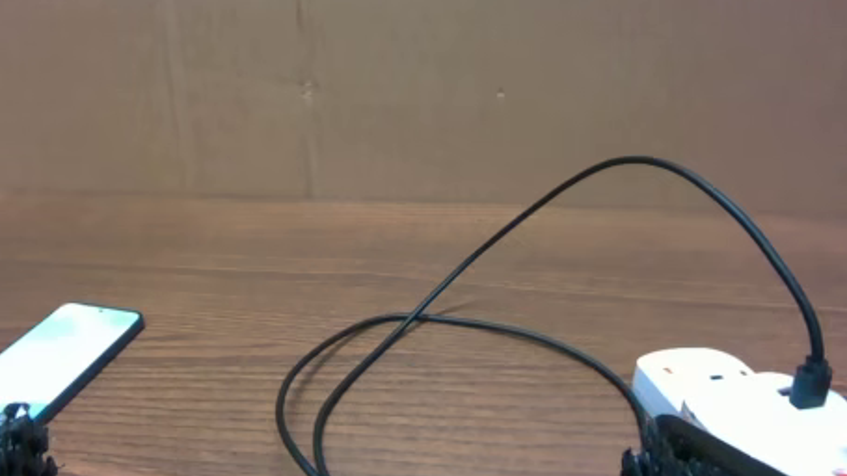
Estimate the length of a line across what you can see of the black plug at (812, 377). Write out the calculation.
Actual size ≈ 2.3 cm
Opposite edges: (805, 408), (817, 359)
Size in the image = √((817 − 805)² + (408 − 359)²) = 50 px
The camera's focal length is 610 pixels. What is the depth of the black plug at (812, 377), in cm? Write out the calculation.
Depth = focal length × actual size ÷ size in the image = 610 × 2.3 ÷ 50 = 28.1 cm
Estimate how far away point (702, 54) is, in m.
0.537
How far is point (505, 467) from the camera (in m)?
0.319
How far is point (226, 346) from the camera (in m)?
0.427
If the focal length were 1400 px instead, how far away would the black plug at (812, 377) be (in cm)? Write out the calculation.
Depth = focal length × actual size ÷ size in the image = 1400 × 2.3 ÷ 50 = 64.4 cm
